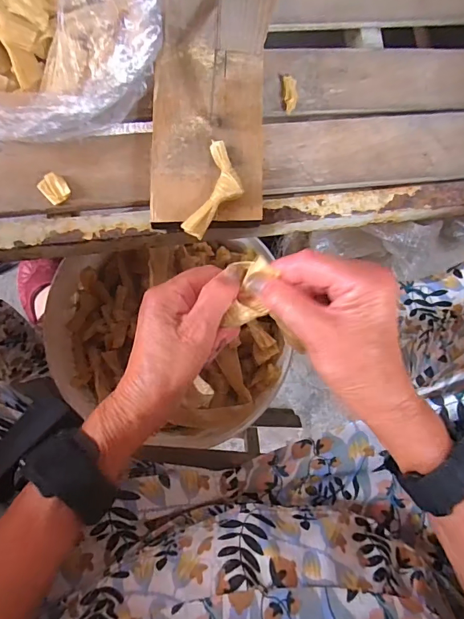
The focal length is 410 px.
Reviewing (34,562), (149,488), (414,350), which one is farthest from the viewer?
(414,350)

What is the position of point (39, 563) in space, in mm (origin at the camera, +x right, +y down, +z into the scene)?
(-103, 136, 219)

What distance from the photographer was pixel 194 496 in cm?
29.5

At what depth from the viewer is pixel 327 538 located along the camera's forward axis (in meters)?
0.248

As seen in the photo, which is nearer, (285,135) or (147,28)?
(147,28)

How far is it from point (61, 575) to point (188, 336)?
17.8 centimetres

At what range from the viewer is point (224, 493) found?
301 millimetres

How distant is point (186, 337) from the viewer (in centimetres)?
25.2

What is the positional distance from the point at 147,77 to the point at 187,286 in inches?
7.12

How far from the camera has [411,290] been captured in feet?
1.394

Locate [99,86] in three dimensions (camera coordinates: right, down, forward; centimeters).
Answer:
(-10.0, -16.7, 30.7)

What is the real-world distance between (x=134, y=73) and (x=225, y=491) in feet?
1.058

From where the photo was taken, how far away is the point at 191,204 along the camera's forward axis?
30.8 cm

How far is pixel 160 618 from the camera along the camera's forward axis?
0.209 metres

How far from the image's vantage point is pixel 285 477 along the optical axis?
1.006 feet

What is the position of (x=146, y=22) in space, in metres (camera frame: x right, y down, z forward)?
(-0.061, -0.206, 0.293)

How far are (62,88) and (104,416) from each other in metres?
0.237

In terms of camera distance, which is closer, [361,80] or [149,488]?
[149,488]

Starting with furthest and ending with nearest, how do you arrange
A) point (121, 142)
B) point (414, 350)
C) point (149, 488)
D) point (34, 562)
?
point (414, 350), point (121, 142), point (149, 488), point (34, 562)

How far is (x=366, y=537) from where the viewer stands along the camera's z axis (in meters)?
0.267

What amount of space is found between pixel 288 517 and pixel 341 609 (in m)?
0.060

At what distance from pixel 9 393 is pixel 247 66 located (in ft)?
1.012

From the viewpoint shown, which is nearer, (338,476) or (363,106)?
(338,476)
